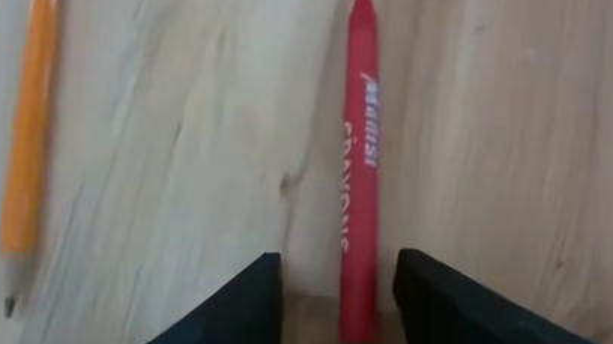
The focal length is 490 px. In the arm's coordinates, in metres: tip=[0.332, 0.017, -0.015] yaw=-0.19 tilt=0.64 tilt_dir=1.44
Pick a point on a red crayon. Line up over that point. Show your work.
Red crayon: pixel (359, 168)
Spot straight below the gripper: (340, 273)
Gap right in the picture ≈ 0.004 m
Gap up in the picture ≈ 0.021 m
Picture right, in the arm's axes = (cos(yaw), sin(yaw)) = (cos(-0.19), sin(-0.19)) = (0.982, -0.189)
Picture up, in the arm's axes = (-sin(yaw), cos(yaw)) = (0.189, 0.982)
Move = gap right * picture right + gap up * picture up = 0.004 * (0.982, -0.189) + 0.021 * (0.189, 0.982) = (0.008, 0.020) m
New position = tip + move = (0.332, 0.017) + (0.008, 0.020) = (0.340, 0.037) m
Length of the move = sqrt(0.008^2 + 0.020^2) = 0.022 m
Lined up before moving (within 0.02 m)? 0.022 >= 0.02, so no
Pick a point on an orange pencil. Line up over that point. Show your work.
Orange pencil: pixel (32, 108)
Spot straight below the gripper: (340, 273)
Gap right in the picture ≈ -0.074 m
Gap up in the picture ≈ 0.039 m
Picture right, in the arm's axes = (cos(yaw), sin(yaw)) = (cos(-0.19), sin(-0.19)) = (0.982, -0.189)
Picture up, in the arm's axes = (-sin(yaw), cos(yaw)) = (0.189, 0.982)
Move = gap right * picture right + gap up * picture up = -0.074 * (0.982, -0.189) + 0.039 * (0.189, 0.982) = (-0.065, 0.052) m
New position = tip + move = (0.332, 0.017) + (-0.065, 0.052) = (0.267, 0.069) m
Length of the move = sqrt((-0.065)^2 + 0.052^2) = 0.083 m
Lined up before moving (within 0.02 m)? 0.083 >= 0.02, so no
